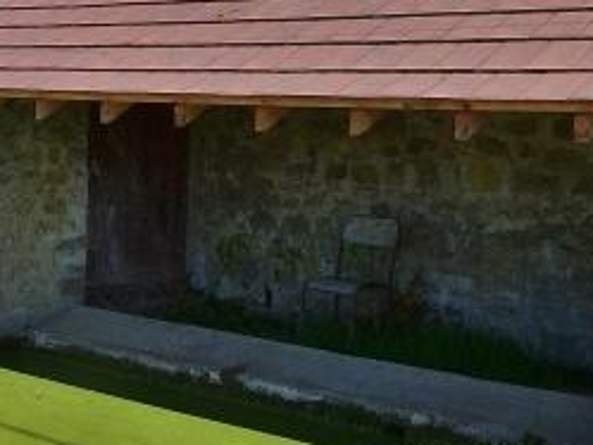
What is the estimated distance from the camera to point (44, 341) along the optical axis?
8.39m

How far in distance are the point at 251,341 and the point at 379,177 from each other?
4.57ft

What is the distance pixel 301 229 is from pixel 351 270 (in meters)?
0.57

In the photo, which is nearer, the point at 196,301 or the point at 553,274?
the point at 553,274

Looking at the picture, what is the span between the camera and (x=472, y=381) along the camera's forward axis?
648 cm

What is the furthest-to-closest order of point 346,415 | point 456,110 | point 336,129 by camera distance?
point 336,129 > point 346,415 > point 456,110

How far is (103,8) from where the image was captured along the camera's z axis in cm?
817

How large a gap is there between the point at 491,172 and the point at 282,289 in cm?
191

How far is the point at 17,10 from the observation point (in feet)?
28.5

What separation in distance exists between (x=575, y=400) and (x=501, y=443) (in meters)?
0.42

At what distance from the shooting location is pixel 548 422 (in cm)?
600

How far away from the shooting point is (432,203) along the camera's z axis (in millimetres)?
7659

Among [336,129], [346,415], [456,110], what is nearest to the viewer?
[456,110]

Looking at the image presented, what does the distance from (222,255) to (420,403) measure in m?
2.90

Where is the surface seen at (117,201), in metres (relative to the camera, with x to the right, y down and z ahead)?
(-1.33, -0.16, 9.08)

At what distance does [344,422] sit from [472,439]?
31.4 inches

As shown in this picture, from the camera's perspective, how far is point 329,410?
670cm

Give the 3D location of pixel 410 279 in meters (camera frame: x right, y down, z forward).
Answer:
(0.73, 0.36, 7.79)

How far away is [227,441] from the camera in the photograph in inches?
248

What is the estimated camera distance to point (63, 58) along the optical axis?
24.8ft

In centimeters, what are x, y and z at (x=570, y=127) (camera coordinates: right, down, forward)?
(156, -54, 699)

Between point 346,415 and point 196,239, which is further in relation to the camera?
point 196,239
